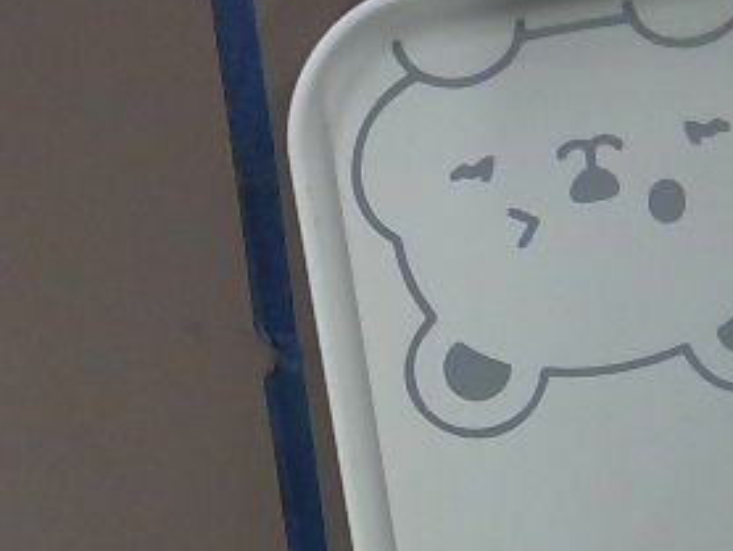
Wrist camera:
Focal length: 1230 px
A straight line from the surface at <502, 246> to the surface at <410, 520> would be 7.1 cm long.
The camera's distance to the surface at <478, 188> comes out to 30.1 cm.
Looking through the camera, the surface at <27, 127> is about 28.8 cm away.
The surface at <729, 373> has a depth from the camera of 31.3 cm.
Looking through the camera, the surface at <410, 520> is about 30.6 cm away.
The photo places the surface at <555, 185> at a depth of 30.3 cm.
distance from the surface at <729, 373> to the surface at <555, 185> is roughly 6.4 cm
